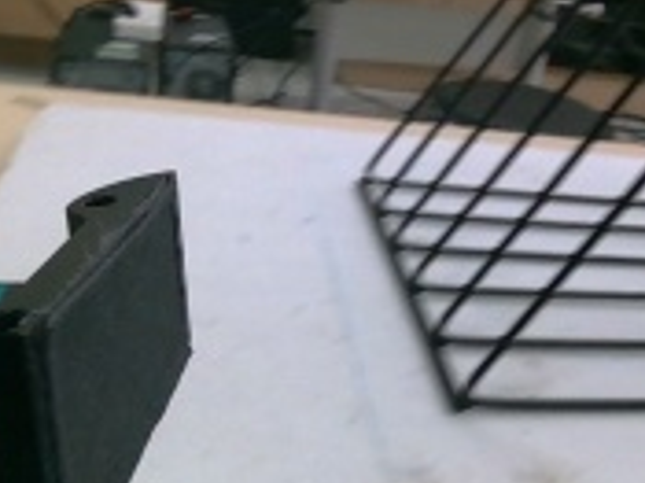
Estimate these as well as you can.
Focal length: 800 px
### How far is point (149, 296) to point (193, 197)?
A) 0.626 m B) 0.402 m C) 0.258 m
C)

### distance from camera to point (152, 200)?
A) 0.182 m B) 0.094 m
B)

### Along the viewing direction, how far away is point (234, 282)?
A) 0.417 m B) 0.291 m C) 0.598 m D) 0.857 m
B)

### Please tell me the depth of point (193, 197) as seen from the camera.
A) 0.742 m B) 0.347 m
B)

